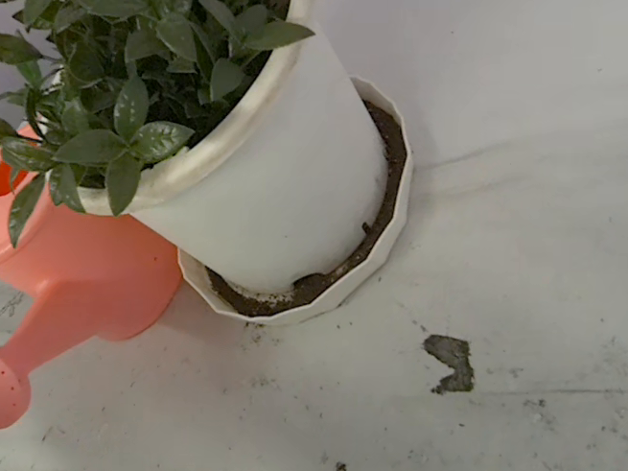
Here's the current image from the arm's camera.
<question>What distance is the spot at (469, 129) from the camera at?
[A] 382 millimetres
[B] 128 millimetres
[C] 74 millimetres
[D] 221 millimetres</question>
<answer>[A] 382 millimetres</answer>
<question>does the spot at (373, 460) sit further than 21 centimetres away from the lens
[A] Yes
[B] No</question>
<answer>[A] Yes</answer>
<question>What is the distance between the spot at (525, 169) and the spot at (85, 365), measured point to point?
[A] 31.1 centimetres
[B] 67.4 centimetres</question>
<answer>[A] 31.1 centimetres</answer>
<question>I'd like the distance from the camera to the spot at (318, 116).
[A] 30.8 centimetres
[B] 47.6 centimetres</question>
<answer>[A] 30.8 centimetres</answer>
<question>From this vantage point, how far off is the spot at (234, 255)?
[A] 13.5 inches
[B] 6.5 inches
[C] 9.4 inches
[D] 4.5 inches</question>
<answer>[A] 13.5 inches</answer>
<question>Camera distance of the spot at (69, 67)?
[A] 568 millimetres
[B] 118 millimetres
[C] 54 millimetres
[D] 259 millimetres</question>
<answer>[D] 259 millimetres</answer>
